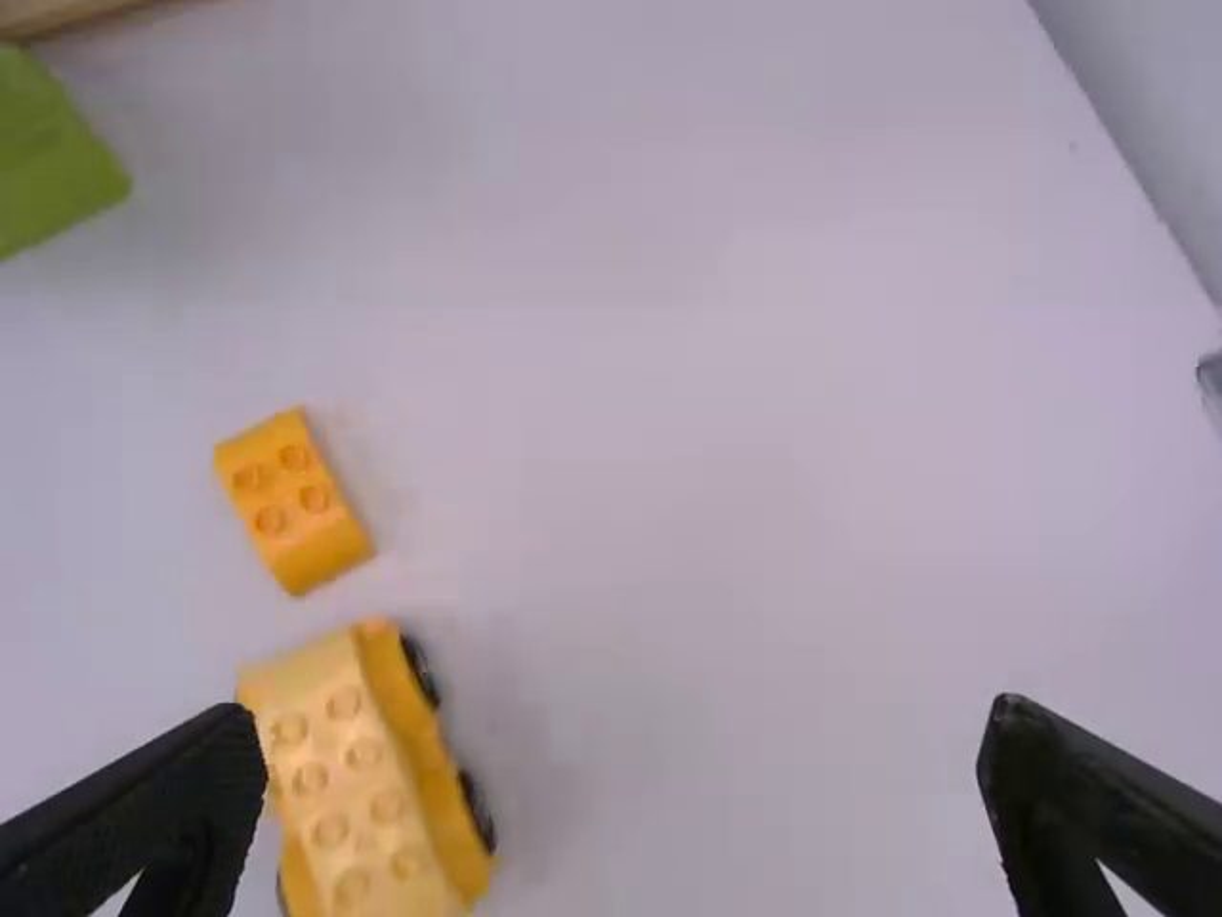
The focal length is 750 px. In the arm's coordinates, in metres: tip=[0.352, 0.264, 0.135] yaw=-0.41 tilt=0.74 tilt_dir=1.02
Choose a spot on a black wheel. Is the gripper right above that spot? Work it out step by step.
Black wheel: at (478, 803)
Where the gripper would land: (559, 706)
Offset right in the picture ≈ -0.026 m
Offset up in the picture ≈ -0.028 m
Picture right, in the arm's axes = (cos(yaw), sin(yaw)) = (cos(-0.41), sin(-0.41)) = (0.917, -0.399)
Picture up, in the arm's axes = (-sin(yaw), cos(yaw)) = (0.399, 0.917)
Move = offset right × picture right + offset up × picture up = -0.026 × (0.917, -0.399) + (-0.028) × (0.399, 0.917) = (-0.035, -0.015) m
Target = tip + move = (0.352, 0.264) + (-0.035, -0.015) = (0.317, 0.249) m
Length of the move = √((-0.035)² + (-0.015)²) = 0.038 m
Lined up (within 0.02 m)? 0.038 ≥ 0.02, so no
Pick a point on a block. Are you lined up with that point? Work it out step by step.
Block: at (302, 526)
Where the gripper would land: (559, 706)
Offset right in the picture ≈ -0.085 m
Offset up in the picture ≈ 0.057 m
Picture right, in the arm's axes = (cos(yaw), sin(yaw)) = (cos(-0.41), sin(-0.41)) = (0.917, -0.399)
Picture up, in the arm's axes = (-sin(yaw), cos(yaw)) = (0.399, 0.917)
Move = offset right × picture right + offset up × picture up = -0.085 × (0.917, -0.399) + 0.057 × (0.399, 0.917) = (-0.055, 0.086) m
Target = tip + move = (0.352, 0.264) + (-0.055, 0.086) = (0.297, 0.350) m
Length of the move = √((-0.055)² + 0.086²) = 0.102 m
Lined up (within 0.02 m)? 0.102 ≥ 0.02, so no
